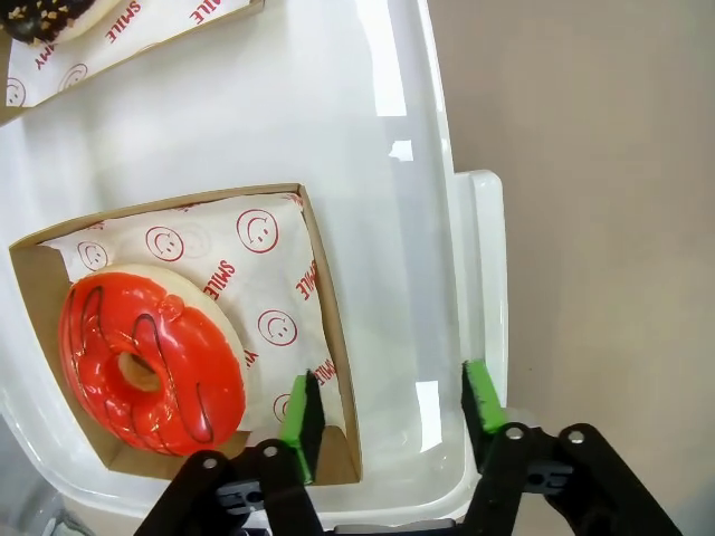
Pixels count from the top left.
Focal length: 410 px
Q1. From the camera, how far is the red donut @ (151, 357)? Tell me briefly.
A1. It's roughly 14.1 centimeters from the lens.

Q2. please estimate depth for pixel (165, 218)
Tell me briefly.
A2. It's 15.4 centimeters away.

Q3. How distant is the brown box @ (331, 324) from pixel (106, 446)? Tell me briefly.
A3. Estimated: 14.3 centimeters.

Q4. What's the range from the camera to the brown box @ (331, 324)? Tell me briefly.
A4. Roughly 16.3 centimeters from the viewpoint.

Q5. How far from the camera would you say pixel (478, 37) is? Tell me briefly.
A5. It's 13.5 centimeters away.

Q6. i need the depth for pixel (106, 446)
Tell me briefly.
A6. 17.3 centimeters or so.

